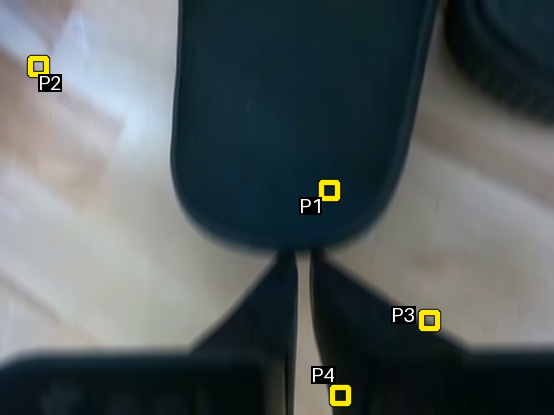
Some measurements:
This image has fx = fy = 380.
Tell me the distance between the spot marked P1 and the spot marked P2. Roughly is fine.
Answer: Approx. 14 cm
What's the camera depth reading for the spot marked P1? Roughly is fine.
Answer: Approx. 12 cm
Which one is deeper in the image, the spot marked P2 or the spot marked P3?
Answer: The spot marked P2
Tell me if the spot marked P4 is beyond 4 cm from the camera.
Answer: Yes
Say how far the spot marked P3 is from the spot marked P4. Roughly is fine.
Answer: Approx. 7 cm
